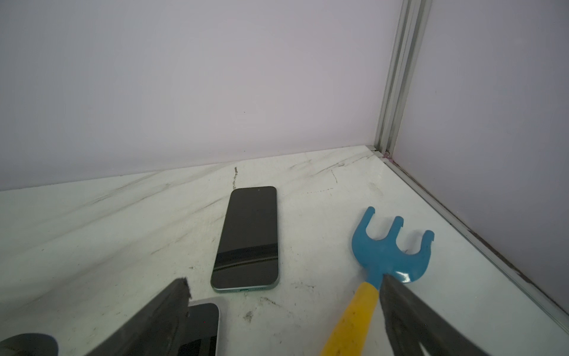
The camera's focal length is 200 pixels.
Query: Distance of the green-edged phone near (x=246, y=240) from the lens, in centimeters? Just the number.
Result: 24.0
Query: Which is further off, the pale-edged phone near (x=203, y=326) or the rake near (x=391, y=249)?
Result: rake
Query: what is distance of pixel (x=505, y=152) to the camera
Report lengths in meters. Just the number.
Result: 0.250
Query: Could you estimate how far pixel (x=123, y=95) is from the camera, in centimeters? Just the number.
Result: 34.6
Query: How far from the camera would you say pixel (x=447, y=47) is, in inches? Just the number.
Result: 12.0
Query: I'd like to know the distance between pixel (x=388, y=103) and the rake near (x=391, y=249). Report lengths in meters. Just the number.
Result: 0.316
